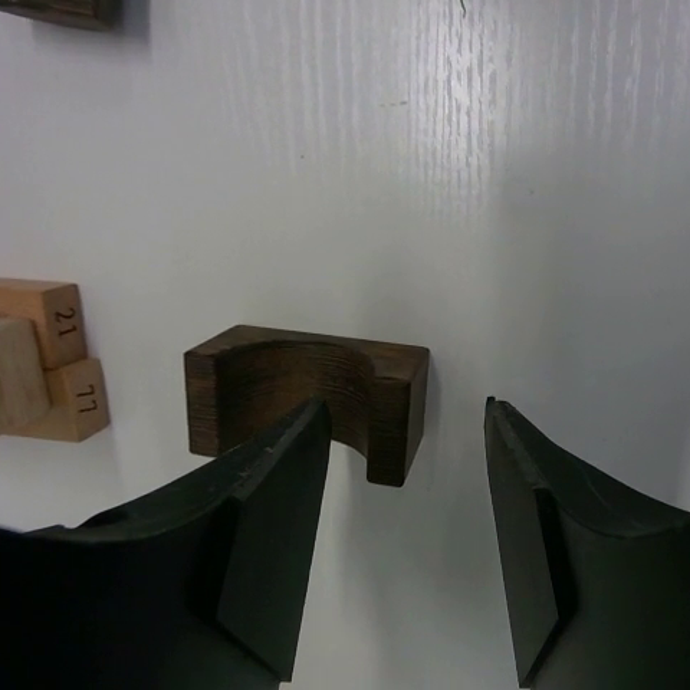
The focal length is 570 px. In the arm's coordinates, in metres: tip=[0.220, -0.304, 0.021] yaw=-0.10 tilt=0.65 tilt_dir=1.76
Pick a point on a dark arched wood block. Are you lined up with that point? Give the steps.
Dark arched wood block: at (309, 377)
Where the gripper would land if lowered straight down: (403, 415)
Error right in the picture ≈ -0.028 m
Error up in the picture ≈ 0.007 m
Picture right, in the arm's axes = (cos(yaw), sin(yaw)) = (cos(-0.10), sin(-0.10)) = (0.995, -0.100)
Picture up, in the arm's axes = (-sin(yaw), cos(yaw)) = (0.100, 0.995)
Move = error right × picture right + error up × picture up = -0.028 × (0.995, -0.100) + 0.007 × (0.100, 0.995) = (-0.027, 0.010) m
Target = tip + move = (0.220, -0.304) + (-0.027, 0.010) = (0.193, -0.294) m
Length of the move = √((-0.027)² + 0.010²) = 0.029 m
Lined up (within 0.02 m)? 0.029 ≥ 0.02, so no
